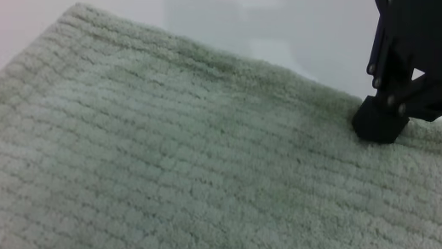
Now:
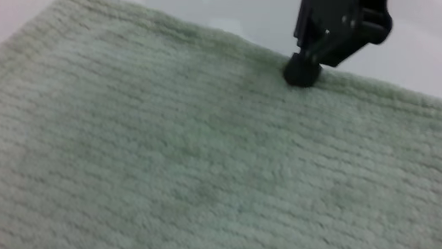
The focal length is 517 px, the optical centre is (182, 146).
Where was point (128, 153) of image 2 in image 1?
out of view
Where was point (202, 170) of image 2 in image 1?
out of view
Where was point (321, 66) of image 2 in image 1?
[410, 119]
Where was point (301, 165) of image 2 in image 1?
out of view
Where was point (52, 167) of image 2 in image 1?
out of view
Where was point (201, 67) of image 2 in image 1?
[241, 116]
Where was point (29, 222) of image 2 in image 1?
out of view
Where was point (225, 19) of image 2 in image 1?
[269, 43]
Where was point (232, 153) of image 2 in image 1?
out of view
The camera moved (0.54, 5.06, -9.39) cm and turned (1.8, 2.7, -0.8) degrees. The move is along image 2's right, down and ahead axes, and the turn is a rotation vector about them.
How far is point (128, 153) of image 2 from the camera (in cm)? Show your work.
Match in image 1: out of view, so can't triangulate
Depth ≈ 32.0 cm
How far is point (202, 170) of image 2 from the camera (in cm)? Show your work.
Match in image 1: out of view, so can't triangulate
Depth ≈ 31.5 cm
